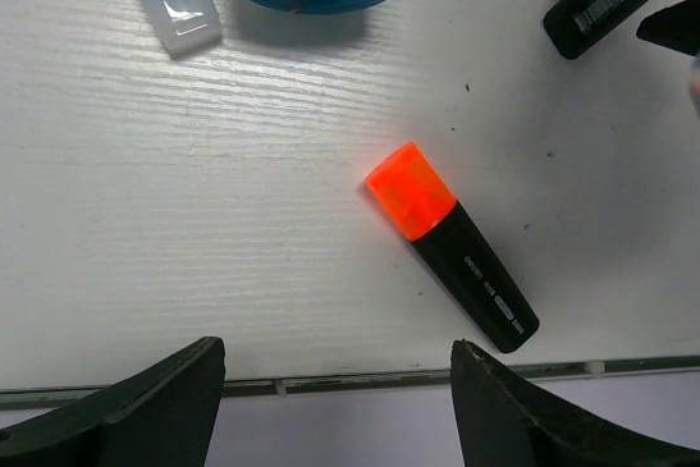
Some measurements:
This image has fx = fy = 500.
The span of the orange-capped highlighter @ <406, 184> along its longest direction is 104 millimeters.
